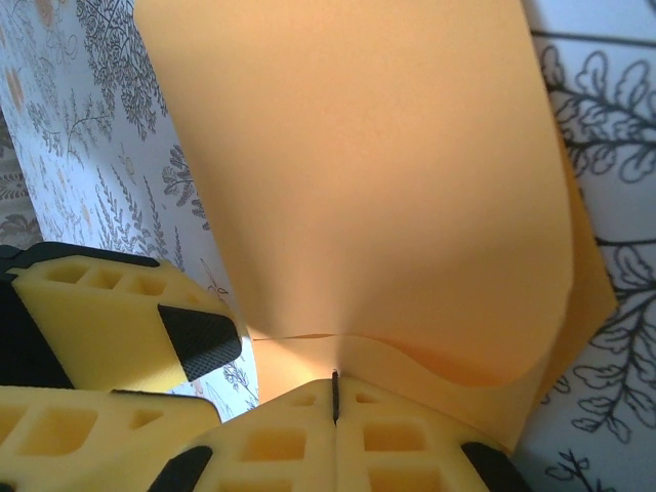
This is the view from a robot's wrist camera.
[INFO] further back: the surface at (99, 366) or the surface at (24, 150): The surface at (24, 150)
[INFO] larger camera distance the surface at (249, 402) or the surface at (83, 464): The surface at (249, 402)
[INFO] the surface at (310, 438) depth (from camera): 0.07 m
